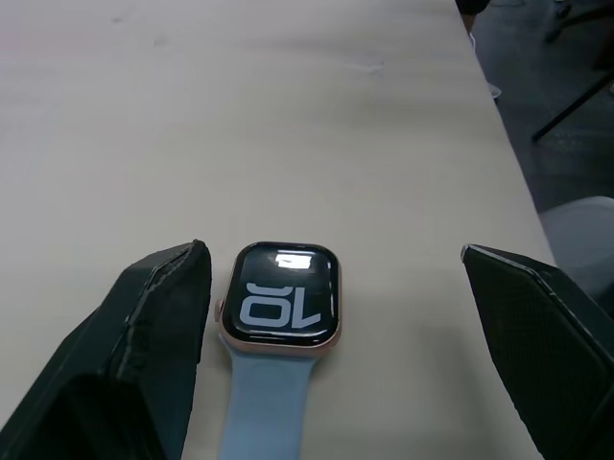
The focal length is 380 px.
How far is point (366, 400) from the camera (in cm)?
10.0
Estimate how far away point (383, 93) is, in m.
0.21
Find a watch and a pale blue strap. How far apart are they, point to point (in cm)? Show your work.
Watch: at (278, 316), depth ≈ 10.6 cm
Pale blue strap: at (263, 430), depth ≈ 9.5 cm
Offset across the image ≈ 2.7 cm
Depth offset = 10.6 - 9.5 = 1.1 cm
Straight-line distance = √(offset across the image² + depth offset²) = √(2.7² + 1.1²) = 2.9 cm
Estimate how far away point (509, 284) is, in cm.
7.7
